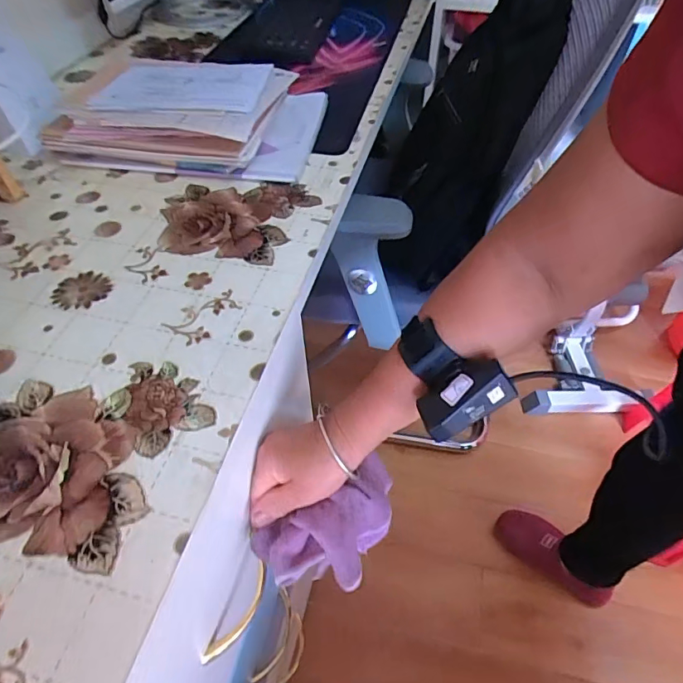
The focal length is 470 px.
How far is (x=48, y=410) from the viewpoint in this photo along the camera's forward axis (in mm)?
355

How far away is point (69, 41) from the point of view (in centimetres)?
80.5

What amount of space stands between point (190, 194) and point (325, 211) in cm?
16.3

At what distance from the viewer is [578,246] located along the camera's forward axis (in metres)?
0.287

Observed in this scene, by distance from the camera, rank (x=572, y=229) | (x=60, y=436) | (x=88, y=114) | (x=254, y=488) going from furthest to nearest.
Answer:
(x=88, y=114), (x=254, y=488), (x=60, y=436), (x=572, y=229)

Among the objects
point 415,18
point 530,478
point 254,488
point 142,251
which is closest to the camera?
point 254,488

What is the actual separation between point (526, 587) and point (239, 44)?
3.812 feet

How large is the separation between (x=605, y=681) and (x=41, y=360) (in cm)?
103.1

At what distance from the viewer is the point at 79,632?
0.863 ft

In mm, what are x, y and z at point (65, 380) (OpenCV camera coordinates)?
(-220, 31, 372)

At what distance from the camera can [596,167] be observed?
0.262m

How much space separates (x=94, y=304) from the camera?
16.65 inches

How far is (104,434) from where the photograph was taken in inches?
13.47

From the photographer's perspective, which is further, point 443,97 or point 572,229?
point 443,97

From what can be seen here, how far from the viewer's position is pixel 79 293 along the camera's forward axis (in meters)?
0.433

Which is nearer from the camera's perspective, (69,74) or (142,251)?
(142,251)

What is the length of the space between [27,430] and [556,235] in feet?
1.291

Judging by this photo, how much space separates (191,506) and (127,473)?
5.4cm

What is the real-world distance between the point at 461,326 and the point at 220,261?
9.64 inches

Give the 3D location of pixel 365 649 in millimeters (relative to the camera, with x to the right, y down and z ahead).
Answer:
(46, 575, 872)

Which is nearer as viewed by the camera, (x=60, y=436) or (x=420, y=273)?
(x=60, y=436)

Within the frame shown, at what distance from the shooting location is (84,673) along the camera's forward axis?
0.822ft

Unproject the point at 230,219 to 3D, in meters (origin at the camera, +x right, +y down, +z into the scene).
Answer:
(-0.120, -0.132, 0.504)
